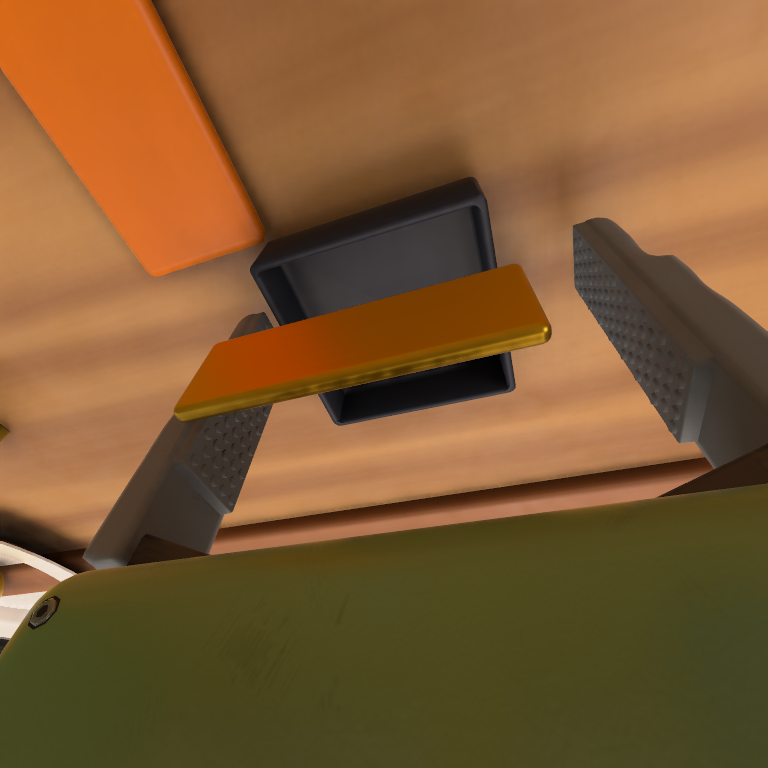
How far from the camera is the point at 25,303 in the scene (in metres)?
0.173

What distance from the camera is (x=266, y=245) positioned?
0.482ft

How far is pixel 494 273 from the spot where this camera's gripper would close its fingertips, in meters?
0.053

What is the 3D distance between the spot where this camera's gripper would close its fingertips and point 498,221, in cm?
4.0

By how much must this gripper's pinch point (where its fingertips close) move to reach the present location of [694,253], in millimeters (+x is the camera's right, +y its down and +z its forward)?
(101, -17, 4)

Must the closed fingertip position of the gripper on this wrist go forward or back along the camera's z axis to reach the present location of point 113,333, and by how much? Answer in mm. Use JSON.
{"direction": "forward", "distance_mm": 38}

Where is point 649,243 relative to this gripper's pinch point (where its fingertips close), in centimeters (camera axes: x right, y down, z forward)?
(8.4, -2.1, 0.2)

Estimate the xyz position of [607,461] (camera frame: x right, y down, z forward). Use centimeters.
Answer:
(11.9, 4.1, 22.0)

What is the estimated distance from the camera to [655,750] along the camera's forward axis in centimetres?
3.0

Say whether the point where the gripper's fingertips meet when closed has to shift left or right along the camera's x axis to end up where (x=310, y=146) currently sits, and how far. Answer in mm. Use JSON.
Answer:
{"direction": "left", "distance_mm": 34}

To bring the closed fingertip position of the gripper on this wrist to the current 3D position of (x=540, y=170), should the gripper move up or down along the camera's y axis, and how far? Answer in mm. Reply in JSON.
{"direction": "up", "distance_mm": 39}

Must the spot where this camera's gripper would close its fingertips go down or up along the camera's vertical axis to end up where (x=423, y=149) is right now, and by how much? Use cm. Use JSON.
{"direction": "up", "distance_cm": 4.5}

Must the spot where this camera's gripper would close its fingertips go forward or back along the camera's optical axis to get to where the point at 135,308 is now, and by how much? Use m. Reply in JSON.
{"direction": "forward", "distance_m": 0.029}

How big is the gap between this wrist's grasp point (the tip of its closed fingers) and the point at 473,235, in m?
0.031

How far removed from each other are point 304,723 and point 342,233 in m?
0.121

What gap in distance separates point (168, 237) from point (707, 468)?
0.266 m

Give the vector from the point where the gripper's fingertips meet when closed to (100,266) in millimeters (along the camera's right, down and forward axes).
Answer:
(-121, -17, 18)

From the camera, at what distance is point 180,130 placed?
123 mm

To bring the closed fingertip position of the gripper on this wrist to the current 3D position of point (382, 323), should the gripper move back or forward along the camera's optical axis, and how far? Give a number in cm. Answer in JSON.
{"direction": "back", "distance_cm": 5.2}
